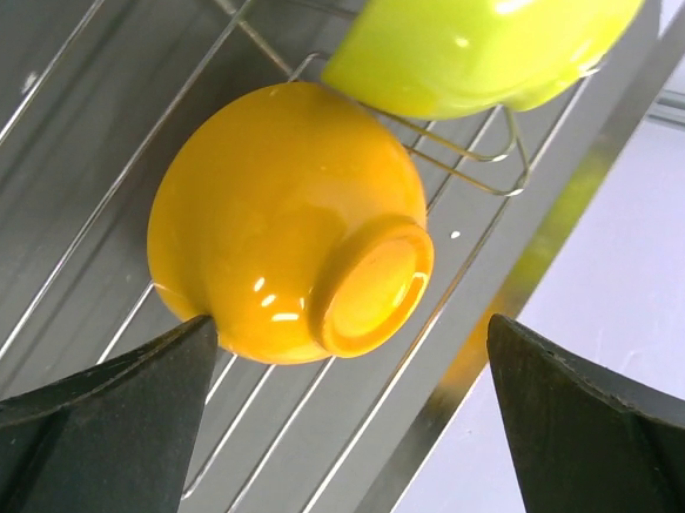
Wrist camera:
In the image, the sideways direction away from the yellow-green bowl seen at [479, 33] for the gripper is left.
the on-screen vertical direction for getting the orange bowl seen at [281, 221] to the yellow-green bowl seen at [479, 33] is up
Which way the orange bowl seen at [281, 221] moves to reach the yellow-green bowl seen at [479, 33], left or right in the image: right.
